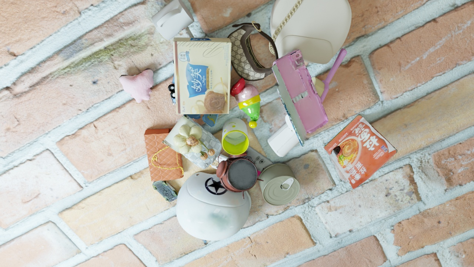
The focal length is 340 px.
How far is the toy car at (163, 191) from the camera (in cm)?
118.0
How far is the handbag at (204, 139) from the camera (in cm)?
103.8
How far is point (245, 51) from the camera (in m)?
0.915
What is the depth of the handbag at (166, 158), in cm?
111.3
